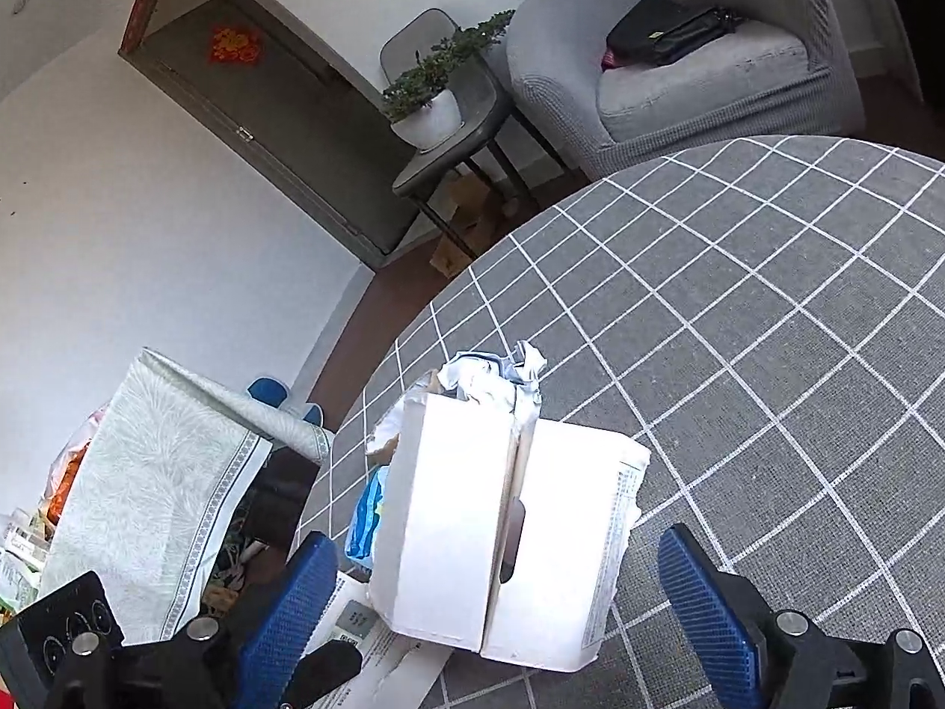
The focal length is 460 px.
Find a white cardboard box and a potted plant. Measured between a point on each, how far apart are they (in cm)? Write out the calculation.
White cardboard box: pixel (457, 473), depth ≈ 13.0 cm
Potted plant: pixel (420, 105), depth ≈ 109.5 cm
Gap in the image plane ≈ 89.5 cm
Depth gap = 109.5 - 13.0 = 96.5 cm
Distance = sqrt(gap in the image plane^2 + depth gap^2) = sqrt(89.5^2 + 96.5^2) = 131.6 cm
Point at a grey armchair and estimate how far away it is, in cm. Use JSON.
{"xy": [781, 74], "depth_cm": 58.0}
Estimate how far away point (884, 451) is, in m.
0.10
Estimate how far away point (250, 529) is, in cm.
125.4
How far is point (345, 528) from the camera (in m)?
0.27
